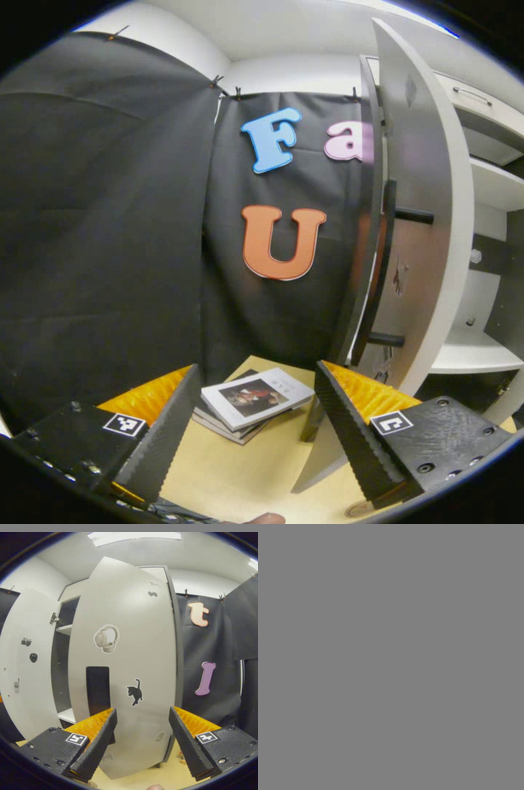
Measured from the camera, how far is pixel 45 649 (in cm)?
40.4

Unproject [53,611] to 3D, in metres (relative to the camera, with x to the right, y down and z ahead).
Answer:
(-0.365, -0.265, 0.408)

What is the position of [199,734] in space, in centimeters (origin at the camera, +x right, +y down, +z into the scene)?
(5.7, 7.0, 6.2)

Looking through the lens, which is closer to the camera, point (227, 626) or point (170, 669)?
point (170, 669)

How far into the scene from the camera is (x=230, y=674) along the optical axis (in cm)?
63.8

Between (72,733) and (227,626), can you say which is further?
(227,626)

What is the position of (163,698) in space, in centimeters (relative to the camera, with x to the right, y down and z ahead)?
(9.4, 11.7, 29.3)

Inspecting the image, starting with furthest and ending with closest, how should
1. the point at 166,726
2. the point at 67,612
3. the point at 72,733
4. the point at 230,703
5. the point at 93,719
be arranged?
the point at 230,703 → the point at 67,612 → the point at 166,726 → the point at 93,719 → the point at 72,733

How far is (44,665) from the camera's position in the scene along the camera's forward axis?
406 mm

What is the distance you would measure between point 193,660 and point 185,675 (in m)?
0.14

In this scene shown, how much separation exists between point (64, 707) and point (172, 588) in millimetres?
787

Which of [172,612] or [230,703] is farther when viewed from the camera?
[230,703]

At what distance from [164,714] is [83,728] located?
27.2cm

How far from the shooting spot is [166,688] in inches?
11.59

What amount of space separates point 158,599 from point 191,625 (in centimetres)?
62.3

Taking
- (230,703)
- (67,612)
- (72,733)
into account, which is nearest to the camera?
(72,733)

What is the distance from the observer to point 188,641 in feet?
2.52

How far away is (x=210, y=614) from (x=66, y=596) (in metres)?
1.05

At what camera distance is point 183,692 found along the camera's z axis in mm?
763

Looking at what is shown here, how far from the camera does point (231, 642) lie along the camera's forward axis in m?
0.64

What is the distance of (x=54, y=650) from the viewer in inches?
19.43

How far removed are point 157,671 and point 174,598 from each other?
0.934 ft

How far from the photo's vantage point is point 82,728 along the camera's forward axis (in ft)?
0.30
